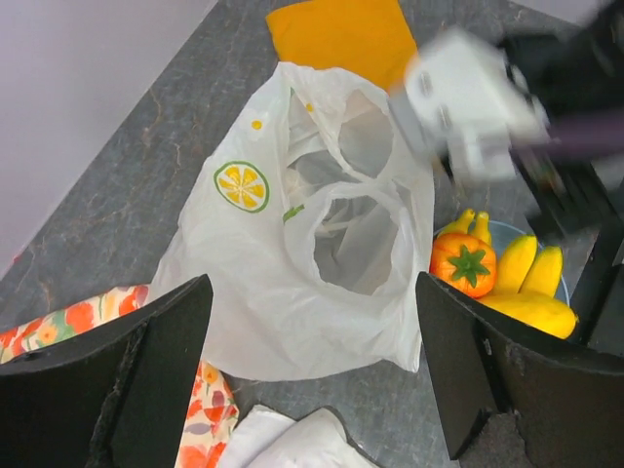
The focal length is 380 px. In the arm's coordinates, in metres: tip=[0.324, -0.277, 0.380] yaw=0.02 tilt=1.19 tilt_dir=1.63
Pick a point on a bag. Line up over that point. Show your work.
Bag: at (334, 302)
Where the gripper would land: (338, 321)
Offset right in the picture ≈ -0.003 m
Offset up in the picture ≈ 0.015 m
Picture right, in the arm's axes = (cos(yaw), sin(yaw)) = (cos(0.02), sin(0.02)) = (1.000, 0.020)
Picture up, in the arm's axes = (-sin(yaw), cos(yaw)) = (-0.020, 1.000)
Move = offset right × picture right + offset up × picture up = -0.003 × (1.000, 0.020) + 0.015 × (-0.020, 1.000) = (-0.003, 0.015) m
New position = tip + move = (0.324, -0.277) + (-0.003, 0.015) = (0.321, -0.262) m
Distance to move = √((-0.003)² + 0.015²) = 0.015 m
Lined up before moving (within 0.02 m)? 0.015 < 0.02, so yes
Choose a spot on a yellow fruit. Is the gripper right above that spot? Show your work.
Yellow fruit: at (542, 278)
Where the gripper would land: (338, 321)
Offset right in the picture ≈ 0.224 m
Offset up in the picture ≈ 0.054 m
Picture right, in the arm's axes = (cos(yaw), sin(yaw)) = (cos(0.02), sin(0.02)) = (1.000, 0.020)
Picture up, in the arm's axes = (-sin(yaw), cos(yaw)) = (-0.020, 1.000)
Move = offset right × picture right + offset up × picture up = 0.224 × (1.000, 0.020) + 0.054 × (-0.020, 1.000) = (0.223, 0.058) m
New position = tip + move = (0.324, -0.277) + (0.223, 0.058) = (0.547, -0.219) m
Distance to move = √(0.223² + 0.058²) = 0.230 m
Lined up (within 0.02 m)? 0.230 ≥ 0.02, so no
